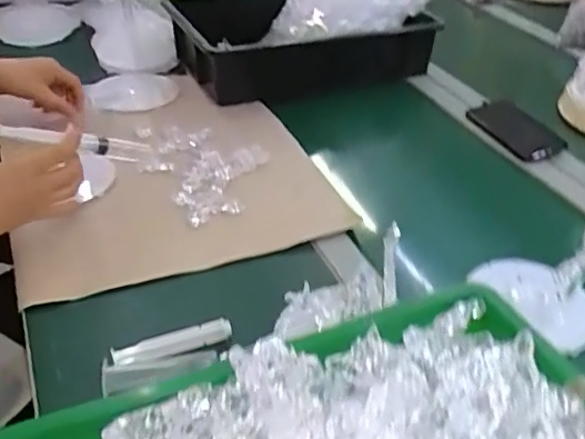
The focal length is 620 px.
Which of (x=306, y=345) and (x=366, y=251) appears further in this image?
(x=366, y=251)

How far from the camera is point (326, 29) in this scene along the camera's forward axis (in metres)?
1.013

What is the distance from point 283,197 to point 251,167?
71 millimetres

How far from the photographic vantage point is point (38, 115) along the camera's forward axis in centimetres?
88.6

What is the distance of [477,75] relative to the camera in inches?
63.62

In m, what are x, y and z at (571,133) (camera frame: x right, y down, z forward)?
(0.456, -0.140, 1.002)

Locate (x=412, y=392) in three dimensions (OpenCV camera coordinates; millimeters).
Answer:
(76, 110, 386)

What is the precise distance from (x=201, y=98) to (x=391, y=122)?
12.82 inches

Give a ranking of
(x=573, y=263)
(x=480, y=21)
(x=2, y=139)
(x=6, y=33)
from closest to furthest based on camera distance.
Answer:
(x=573, y=263) < (x=2, y=139) < (x=6, y=33) < (x=480, y=21)

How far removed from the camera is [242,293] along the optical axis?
0.679 meters

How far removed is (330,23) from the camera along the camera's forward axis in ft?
3.330

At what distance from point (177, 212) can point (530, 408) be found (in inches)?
18.78

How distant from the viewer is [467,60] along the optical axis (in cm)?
158.4

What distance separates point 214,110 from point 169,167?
0.503ft

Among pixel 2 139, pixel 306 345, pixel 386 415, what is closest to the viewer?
pixel 386 415

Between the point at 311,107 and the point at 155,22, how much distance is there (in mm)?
353

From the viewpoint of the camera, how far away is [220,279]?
0.658 metres

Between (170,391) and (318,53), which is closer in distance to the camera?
(170,391)

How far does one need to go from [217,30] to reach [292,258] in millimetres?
550

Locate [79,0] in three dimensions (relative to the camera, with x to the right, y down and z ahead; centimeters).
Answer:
(-42.0, -43.1, 126.6)

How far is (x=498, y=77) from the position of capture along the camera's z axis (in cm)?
161.6

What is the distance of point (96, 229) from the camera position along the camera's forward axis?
0.734 metres

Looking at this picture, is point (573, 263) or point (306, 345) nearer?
point (306, 345)
